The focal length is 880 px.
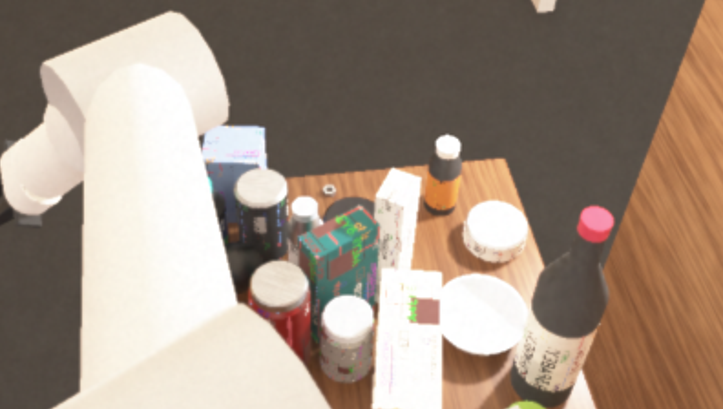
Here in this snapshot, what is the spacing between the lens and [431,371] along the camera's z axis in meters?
0.85

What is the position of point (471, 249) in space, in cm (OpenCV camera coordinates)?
(14.9, 6.0, 118.6)

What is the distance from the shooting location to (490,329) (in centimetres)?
111.2

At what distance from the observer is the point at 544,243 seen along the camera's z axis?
2170mm

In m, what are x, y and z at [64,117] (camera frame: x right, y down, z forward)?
(-0.242, -0.071, 0.718)

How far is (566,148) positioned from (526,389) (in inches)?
57.19

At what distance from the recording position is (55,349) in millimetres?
1936

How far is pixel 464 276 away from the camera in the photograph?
3.708 feet

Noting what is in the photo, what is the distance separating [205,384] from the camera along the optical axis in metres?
0.35

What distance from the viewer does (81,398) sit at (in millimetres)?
358

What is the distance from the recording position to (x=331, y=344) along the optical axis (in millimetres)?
1002

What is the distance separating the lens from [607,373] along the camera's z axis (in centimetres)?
164.0

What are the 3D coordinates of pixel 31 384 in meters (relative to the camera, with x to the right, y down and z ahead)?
(-0.693, 0.379, 1.880)
